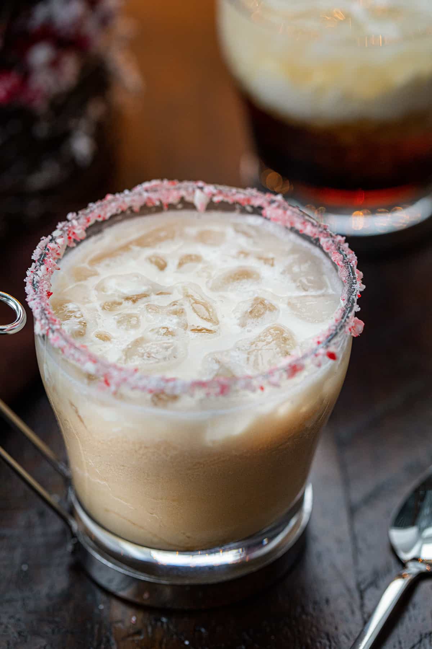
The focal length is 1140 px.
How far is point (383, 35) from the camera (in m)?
0.41
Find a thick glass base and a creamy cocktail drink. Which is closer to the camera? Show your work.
Thick glass base: pixel (190, 566), depth: about 31.4 cm
Creamy cocktail drink: pixel (208, 357), depth: about 28.5 cm
Depths: 28.5 < 31.4
Closer: creamy cocktail drink
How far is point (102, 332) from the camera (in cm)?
29.2
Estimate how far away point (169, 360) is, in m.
0.28
